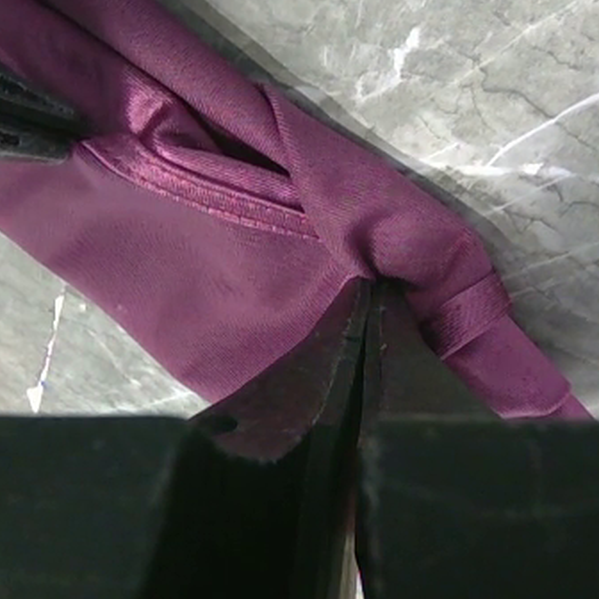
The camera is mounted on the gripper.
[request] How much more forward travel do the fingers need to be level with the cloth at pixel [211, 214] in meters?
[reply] 0.013 m
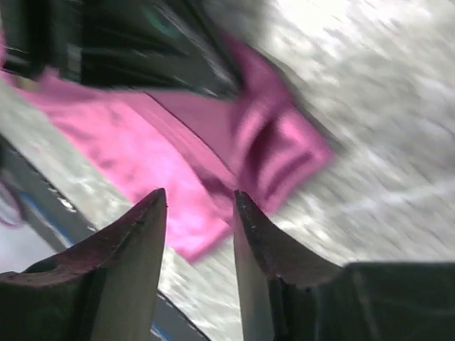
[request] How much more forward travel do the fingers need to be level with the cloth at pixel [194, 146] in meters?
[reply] 0.075 m
